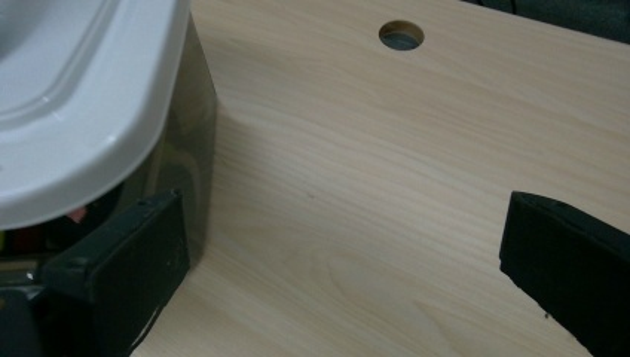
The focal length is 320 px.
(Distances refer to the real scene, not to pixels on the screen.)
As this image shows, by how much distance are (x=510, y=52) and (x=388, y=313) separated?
0.298 m

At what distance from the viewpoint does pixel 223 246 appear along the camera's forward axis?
256 mm

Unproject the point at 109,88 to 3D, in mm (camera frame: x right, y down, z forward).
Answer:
(-79, -34, 123)

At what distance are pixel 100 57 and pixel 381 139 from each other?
8.65 inches

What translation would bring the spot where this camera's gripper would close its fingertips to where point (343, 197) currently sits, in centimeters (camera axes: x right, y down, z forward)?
(1.6, 0.9, 15.9)

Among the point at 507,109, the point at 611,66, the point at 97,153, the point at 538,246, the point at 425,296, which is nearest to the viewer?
the point at 538,246

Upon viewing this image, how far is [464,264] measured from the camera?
243mm

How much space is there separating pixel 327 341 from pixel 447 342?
0.271 feet

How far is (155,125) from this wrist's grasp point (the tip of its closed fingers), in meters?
0.074

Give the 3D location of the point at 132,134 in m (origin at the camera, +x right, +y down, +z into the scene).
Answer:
(-0.064, -0.015, 0.113)

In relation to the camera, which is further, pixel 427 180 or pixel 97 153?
pixel 427 180

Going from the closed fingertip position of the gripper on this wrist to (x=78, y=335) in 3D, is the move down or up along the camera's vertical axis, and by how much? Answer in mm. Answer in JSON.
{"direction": "down", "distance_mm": 20}

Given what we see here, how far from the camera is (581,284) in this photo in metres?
0.066

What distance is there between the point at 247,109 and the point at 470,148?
21.0 cm

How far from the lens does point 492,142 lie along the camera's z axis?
0.287 meters

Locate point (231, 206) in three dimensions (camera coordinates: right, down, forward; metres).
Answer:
(-0.070, 0.023, 0.272)

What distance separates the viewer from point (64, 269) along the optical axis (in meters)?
0.051

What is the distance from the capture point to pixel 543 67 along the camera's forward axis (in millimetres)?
329

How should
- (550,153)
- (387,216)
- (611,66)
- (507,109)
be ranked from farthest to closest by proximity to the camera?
1. (611,66)
2. (507,109)
3. (550,153)
4. (387,216)

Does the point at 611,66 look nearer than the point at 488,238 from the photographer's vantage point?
No

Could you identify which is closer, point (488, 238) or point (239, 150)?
point (488, 238)

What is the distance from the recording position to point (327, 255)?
9.87 inches

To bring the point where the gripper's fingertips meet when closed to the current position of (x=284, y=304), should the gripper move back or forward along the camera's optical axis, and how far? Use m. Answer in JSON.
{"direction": "forward", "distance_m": 0.123}

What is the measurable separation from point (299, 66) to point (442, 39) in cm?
16.0

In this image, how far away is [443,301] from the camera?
0.761 feet

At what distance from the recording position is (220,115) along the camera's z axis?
1.032ft

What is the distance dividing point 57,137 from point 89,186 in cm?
2.3
